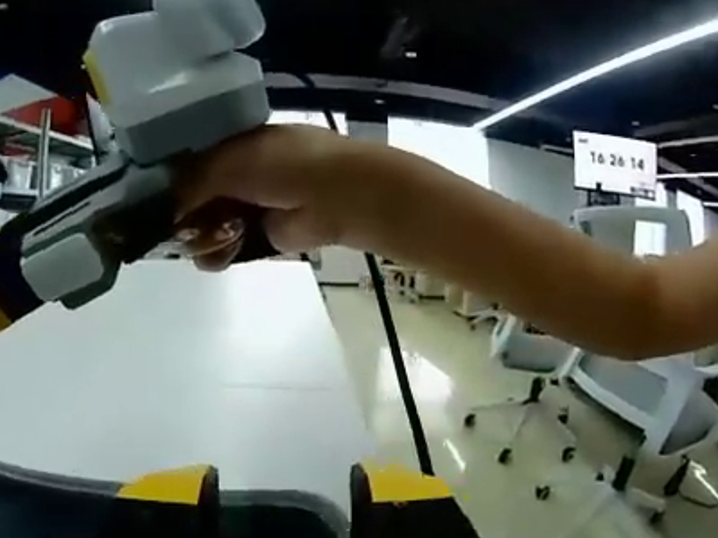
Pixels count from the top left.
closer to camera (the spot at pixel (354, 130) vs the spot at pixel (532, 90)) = spot at pixel (532, 90)
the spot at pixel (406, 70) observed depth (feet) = 13.4
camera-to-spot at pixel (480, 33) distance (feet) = 9.8
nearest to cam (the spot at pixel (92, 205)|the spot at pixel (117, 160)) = spot at pixel (92, 205)
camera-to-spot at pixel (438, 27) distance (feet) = 9.9
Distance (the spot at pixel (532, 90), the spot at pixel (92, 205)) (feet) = 16.7
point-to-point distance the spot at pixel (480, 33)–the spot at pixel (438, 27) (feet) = 1.3
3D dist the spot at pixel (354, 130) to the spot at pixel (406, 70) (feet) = 4.2
